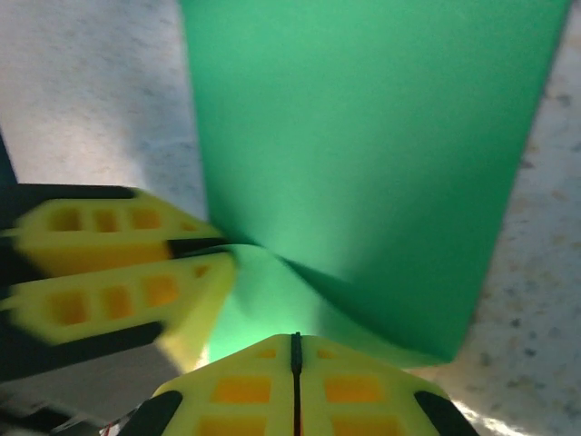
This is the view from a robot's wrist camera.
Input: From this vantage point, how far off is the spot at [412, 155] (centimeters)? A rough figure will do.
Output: Depth: 7 centimeters.
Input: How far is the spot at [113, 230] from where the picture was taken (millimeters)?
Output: 119 millimeters.
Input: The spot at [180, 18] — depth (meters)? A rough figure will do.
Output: About 0.12 meters from the camera.
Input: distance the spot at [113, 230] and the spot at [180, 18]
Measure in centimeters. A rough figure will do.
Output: Roughly 7 centimeters.
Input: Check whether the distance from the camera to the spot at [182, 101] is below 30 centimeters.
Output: Yes
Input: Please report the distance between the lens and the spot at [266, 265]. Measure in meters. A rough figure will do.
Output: The depth is 0.12 meters.
